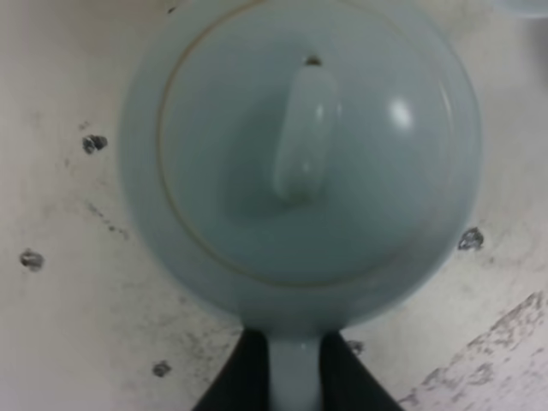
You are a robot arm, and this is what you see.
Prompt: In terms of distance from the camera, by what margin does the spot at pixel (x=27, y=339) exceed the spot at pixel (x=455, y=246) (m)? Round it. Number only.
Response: 0.04

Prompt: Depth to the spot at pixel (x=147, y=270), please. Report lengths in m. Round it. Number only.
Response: 0.24

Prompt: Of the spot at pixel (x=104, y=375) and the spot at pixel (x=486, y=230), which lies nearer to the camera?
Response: spot at pixel (x=486, y=230)

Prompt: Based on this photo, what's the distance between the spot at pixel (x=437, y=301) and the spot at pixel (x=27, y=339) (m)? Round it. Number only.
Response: 0.19

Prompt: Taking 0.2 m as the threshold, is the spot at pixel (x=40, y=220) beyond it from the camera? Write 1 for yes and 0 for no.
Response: 1

